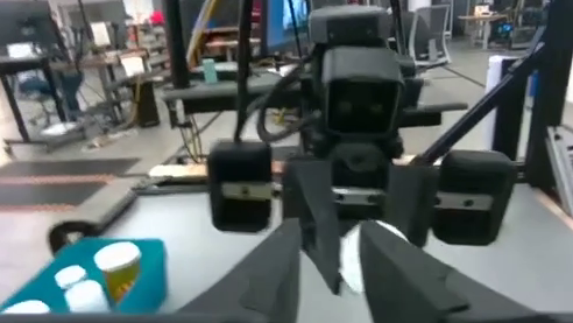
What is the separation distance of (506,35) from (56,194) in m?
5.034

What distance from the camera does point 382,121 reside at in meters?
0.233

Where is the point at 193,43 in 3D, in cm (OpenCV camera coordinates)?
(-26.8, -34.0, 110.6)

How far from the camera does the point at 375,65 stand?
0.720 feet

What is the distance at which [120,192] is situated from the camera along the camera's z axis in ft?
9.302

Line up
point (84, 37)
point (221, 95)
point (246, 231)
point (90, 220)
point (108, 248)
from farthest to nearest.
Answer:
point (84, 37), point (221, 95), point (90, 220), point (108, 248), point (246, 231)

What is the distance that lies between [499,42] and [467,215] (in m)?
5.220

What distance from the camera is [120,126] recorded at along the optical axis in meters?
4.319

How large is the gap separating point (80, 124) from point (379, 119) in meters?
4.605

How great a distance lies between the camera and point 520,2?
431.1 centimetres

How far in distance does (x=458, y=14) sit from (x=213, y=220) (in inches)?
203.65

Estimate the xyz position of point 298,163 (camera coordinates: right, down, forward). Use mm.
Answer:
(7, 1, 217)

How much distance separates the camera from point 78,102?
4.306m

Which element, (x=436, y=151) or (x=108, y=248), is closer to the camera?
(x=108, y=248)

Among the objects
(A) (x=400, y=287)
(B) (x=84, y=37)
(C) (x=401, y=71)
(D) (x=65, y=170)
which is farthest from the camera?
(B) (x=84, y=37)

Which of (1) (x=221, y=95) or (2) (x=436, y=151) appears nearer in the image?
(2) (x=436, y=151)

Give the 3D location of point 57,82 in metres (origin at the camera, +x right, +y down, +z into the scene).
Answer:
(-2.462, -0.850, 4.114)

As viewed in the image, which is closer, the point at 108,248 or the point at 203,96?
the point at 108,248

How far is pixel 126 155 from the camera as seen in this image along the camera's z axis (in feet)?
11.720

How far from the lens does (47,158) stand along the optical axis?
3.729m

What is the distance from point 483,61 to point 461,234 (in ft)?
16.405

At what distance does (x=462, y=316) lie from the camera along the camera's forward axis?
55 mm
